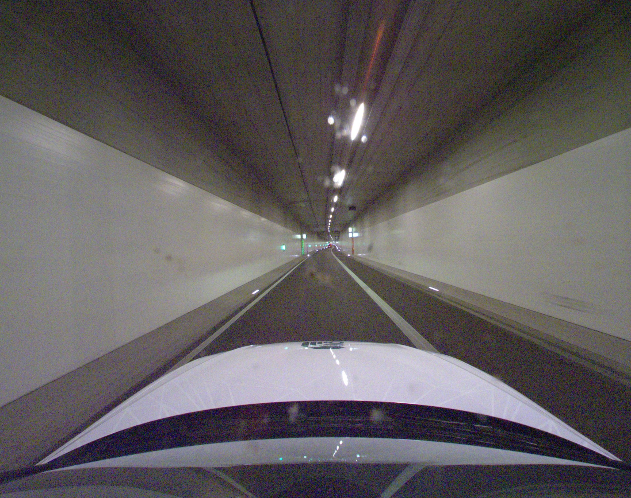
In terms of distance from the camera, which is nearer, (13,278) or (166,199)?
(13,278)

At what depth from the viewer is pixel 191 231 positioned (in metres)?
6.30

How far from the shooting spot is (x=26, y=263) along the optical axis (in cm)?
281

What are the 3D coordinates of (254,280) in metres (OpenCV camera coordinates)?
(-2.73, 1.39, 11.79)

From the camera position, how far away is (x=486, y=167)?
6654mm

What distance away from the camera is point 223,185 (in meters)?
8.47

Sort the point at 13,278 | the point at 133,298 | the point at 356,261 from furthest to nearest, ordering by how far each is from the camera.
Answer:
1. the point at 356,261
2. the point at 133,298
3. the point at 13,278

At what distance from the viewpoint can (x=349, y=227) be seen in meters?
42.7

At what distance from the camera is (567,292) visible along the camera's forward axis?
461cm

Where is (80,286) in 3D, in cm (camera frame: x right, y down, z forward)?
(-303, 47, 340)

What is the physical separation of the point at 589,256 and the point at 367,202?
1731cm

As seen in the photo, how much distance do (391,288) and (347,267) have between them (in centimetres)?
906

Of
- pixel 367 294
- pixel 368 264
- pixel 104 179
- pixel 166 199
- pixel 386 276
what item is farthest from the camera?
pixel 368 264

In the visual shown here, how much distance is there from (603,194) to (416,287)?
5980 millimetres

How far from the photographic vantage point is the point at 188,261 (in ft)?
20.4

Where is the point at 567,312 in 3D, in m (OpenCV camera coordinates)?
(4.55, 1.13, 4.64)

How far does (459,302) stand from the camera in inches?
267

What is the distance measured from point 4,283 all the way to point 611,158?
25.5ft

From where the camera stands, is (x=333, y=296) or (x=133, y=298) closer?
(x=133, y=298)

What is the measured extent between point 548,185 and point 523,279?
202 centimetres

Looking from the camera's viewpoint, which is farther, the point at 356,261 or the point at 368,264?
the point at 356,261

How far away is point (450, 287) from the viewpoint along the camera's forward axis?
347 inches

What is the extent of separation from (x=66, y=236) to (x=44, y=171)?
0.77 meters
